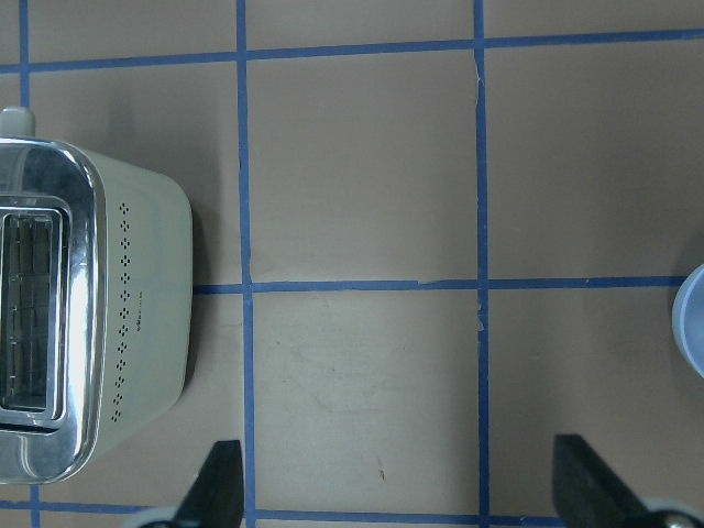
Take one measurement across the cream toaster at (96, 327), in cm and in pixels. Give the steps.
Actual size ≈ 22.7 cm
Edges: (96, 153), (96, 457)
Size in pixels = 457 - 153 = 304 px
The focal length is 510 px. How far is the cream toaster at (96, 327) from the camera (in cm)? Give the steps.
Distance = focal length · actual size / size in pixels = 510 · 22.7 / 304 = 38.1 cm
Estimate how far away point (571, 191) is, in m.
0.500
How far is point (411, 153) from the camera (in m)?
0.511
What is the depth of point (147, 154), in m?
0.531
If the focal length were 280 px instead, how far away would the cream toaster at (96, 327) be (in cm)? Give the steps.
Distance = focal length · actual size / size in pixels = 280 · 22.7 / 304 = 20.9 cm
